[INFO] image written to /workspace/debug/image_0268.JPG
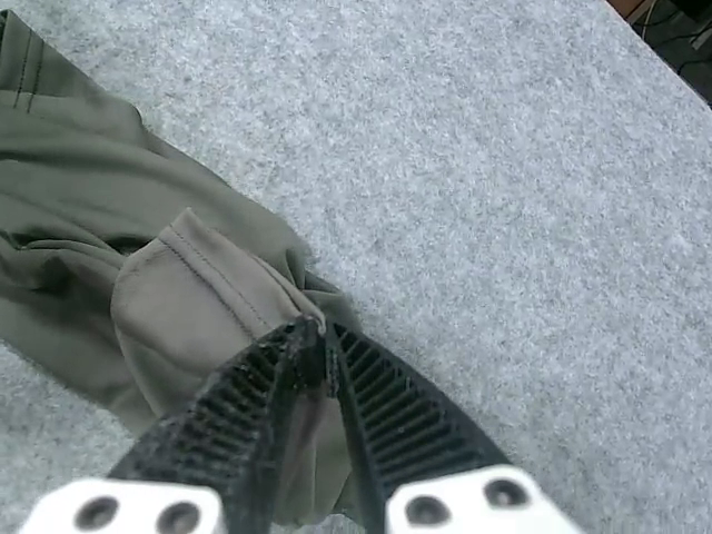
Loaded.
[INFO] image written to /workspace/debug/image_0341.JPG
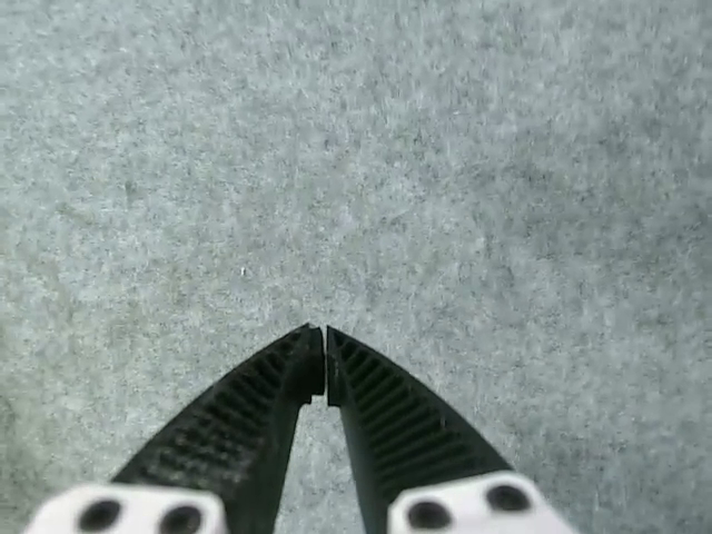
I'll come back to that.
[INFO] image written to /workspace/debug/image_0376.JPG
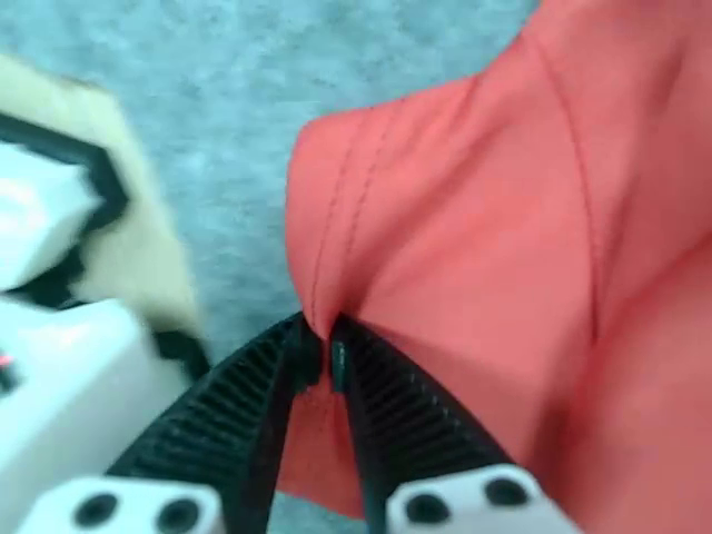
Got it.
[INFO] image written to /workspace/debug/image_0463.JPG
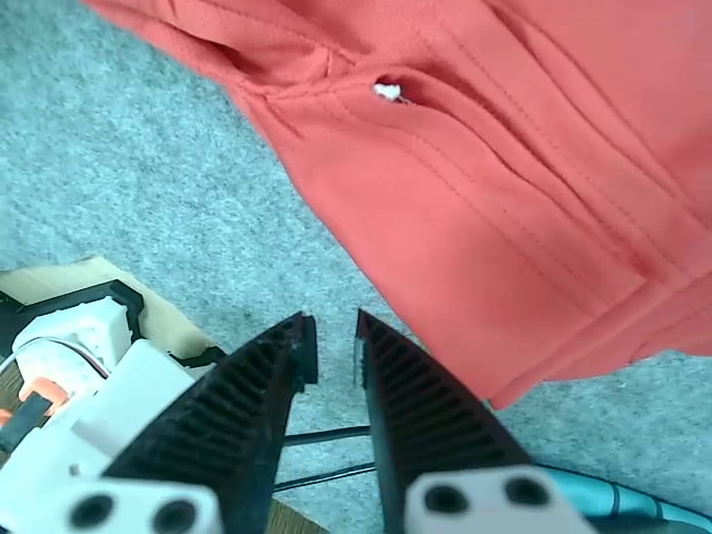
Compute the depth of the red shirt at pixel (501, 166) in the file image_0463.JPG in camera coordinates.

16.3 centimeters

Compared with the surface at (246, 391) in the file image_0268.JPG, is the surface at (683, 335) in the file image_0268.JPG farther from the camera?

Yes

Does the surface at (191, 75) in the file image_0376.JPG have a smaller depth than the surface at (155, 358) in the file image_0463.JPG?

Yes

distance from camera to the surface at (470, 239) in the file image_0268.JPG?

30.6 centimeters

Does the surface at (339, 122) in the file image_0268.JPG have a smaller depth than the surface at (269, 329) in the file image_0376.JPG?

No

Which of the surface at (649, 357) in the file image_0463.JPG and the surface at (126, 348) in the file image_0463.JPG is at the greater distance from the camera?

The surface at (126, 348) in the file image_0463.JPG

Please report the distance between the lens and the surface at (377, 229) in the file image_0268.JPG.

30.1 centimeters

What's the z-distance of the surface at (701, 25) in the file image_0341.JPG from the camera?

20.1 centimeters

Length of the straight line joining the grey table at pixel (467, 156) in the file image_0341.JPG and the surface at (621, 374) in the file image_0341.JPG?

11.2 centimeters

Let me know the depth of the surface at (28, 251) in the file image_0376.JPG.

11.1 centimeters

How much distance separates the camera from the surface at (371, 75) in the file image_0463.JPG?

15.5 centimeters

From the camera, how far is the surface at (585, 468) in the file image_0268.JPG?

28.1 centimeters

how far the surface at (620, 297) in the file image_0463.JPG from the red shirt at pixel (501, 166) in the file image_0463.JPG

6.3 centimeters

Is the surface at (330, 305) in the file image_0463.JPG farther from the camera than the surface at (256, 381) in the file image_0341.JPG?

Yes

